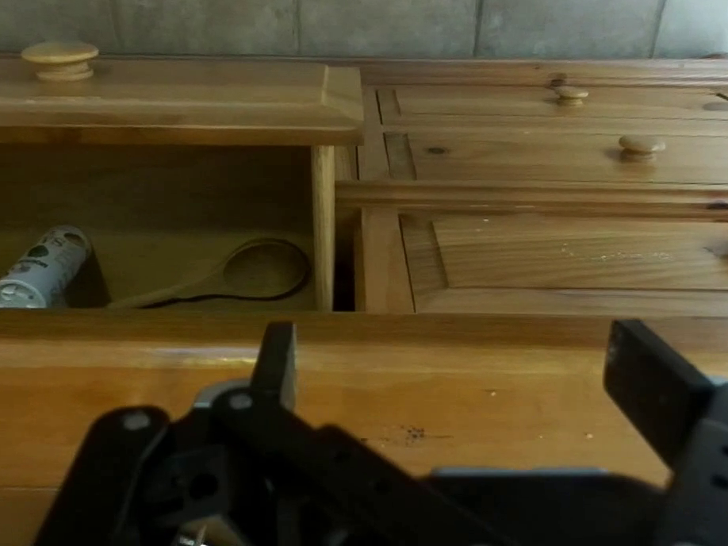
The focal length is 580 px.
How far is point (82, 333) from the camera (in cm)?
27.0
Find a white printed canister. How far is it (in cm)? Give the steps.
Pixel: (42, 271)
Edges: (22, 255), (63, 296)
Size in pixels = √((63 − 22)² + (296 − 255)²) = 58 px
True size ≈ 4.4 cm
Distance from the camera = focal length × true size / size in pixels = 580 × 4.4 / 58 = 44.0 cm
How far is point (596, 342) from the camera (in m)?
0.27
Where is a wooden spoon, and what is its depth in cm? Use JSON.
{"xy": [264, 271], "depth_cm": 51.5}
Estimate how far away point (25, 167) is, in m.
0.47
